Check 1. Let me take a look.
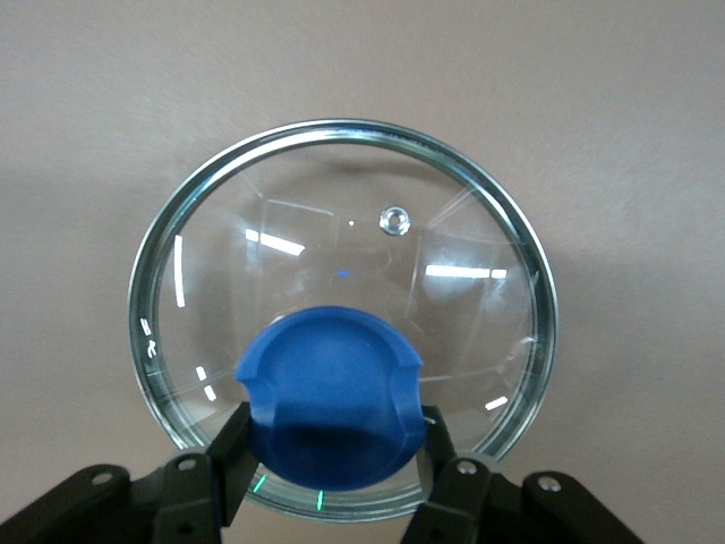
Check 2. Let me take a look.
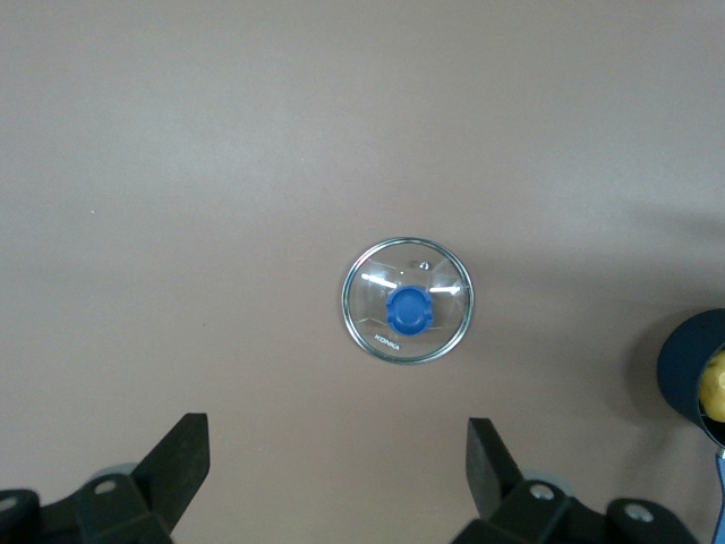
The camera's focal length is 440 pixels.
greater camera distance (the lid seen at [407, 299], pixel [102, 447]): pixel [102, 447]
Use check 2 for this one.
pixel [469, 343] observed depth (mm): 594
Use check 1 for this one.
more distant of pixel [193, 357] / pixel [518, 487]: pixel [193, 357]
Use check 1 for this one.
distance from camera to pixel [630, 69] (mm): 216
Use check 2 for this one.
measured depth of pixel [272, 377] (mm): 607
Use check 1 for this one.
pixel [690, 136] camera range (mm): 221
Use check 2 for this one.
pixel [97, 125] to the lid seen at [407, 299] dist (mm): 454
